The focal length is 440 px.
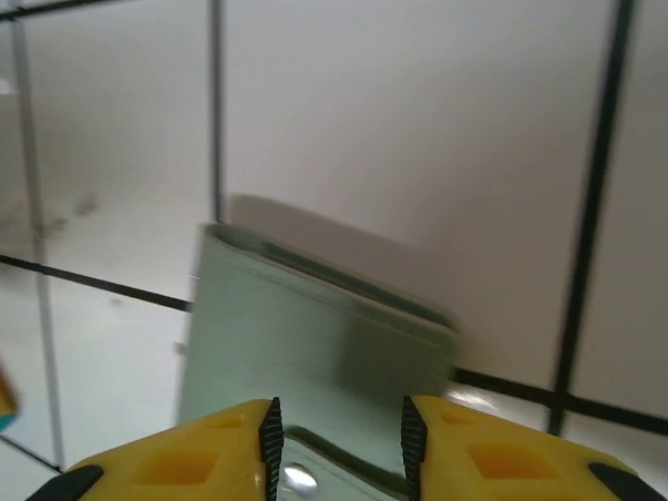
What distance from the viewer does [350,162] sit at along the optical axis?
0.112 m

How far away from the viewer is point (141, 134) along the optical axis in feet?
0.478

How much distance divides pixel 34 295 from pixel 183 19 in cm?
13.9

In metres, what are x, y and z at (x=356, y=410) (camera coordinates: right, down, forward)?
(0.005, 0.038, 0.103)

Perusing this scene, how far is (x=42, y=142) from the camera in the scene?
172 millimetres

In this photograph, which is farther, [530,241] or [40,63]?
[40,63]

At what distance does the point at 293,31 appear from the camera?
11.4cm

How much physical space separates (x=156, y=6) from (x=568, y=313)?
0.143 metres

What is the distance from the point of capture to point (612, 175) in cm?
8.7

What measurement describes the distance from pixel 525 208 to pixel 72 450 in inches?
8.53

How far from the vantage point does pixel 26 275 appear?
0.632 feet

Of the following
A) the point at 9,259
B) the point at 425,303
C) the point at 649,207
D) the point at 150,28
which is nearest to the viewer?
the point at 649,207

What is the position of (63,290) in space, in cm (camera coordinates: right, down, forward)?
(-11.3, 1.7, 18.1)

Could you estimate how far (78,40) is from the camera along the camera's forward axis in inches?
6.02

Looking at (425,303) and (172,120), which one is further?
(172,120)

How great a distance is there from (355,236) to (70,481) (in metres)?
0.078

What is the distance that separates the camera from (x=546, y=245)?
9.4cm

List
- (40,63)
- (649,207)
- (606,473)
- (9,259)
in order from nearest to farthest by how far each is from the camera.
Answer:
(606,473), (649,207), (40,63), (9,259)

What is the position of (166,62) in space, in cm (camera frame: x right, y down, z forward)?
(-5.2, -5.8, 13.6)

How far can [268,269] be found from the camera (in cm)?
11.1

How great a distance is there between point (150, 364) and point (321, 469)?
0.087 metres

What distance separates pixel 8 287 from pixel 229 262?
0.150 m

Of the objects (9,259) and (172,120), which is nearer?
(172,120)
